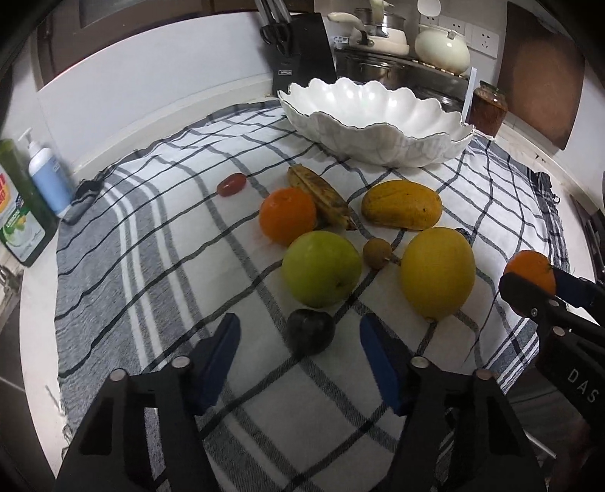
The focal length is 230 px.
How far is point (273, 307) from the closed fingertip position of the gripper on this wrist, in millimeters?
31

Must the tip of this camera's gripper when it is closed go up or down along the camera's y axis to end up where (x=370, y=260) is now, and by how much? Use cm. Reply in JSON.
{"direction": "up", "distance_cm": 3.2}

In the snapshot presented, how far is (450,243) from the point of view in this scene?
12.2cm

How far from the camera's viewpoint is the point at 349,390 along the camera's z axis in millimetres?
121

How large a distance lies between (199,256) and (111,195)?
24.0 centimetres

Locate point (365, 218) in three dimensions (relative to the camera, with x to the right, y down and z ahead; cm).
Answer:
(6.0, -3.5, 20.3)

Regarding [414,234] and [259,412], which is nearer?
[259,412]

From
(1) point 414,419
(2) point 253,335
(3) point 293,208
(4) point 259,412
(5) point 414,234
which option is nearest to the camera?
(1) point 414,419

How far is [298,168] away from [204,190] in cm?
11.0

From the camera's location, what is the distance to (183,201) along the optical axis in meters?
0.23

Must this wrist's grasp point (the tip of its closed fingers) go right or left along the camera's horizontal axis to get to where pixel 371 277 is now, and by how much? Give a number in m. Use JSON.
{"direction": "right", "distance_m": 0.054}

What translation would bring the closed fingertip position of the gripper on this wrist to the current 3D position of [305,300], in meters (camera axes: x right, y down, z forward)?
(0.004, -0.009, 0.004)

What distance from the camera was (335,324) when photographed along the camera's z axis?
0.15 m

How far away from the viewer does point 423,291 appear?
12.4 centimetres

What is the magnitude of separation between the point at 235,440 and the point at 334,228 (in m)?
0.18

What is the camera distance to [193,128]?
36.3 centimetres

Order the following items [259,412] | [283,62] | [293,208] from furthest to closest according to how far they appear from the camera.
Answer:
[283,62] > [293,208] > [259,412]

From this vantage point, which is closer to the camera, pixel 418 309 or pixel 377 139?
pixel 418 309

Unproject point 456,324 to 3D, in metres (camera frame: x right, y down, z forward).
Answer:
(0.117, 0.051, 0.140)

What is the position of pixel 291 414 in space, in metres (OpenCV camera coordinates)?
(-0.005, 0.092, 0.113)

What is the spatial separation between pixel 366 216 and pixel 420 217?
0.157 feet

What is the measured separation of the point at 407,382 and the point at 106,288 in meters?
0.24

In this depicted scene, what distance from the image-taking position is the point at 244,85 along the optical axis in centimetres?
43.2

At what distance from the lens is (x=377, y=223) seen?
0.19m

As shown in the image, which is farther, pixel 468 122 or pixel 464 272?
pixel 468 122

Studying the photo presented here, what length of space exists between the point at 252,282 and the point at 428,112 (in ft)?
1.33

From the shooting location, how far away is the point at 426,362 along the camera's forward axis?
6.9 centimetres
